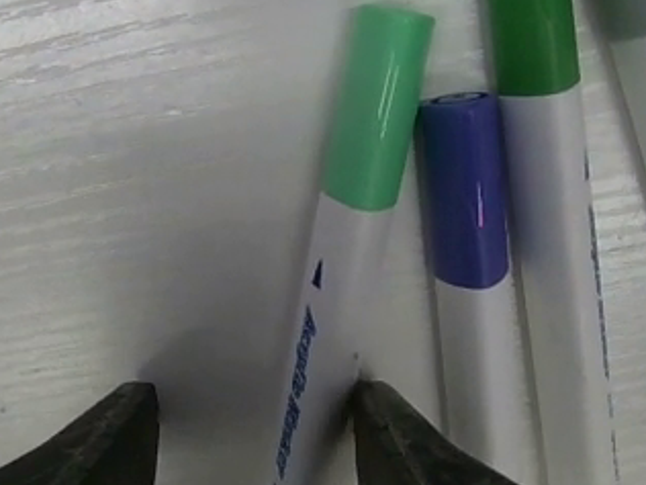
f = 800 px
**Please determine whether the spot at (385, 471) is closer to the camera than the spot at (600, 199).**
yep

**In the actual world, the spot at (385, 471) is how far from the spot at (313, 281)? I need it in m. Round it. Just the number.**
0.04

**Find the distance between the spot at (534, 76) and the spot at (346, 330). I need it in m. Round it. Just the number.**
0.05

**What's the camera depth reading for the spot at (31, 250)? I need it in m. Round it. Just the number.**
0.14

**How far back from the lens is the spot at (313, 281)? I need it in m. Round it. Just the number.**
0.14

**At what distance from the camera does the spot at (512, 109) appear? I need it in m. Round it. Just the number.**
0.13

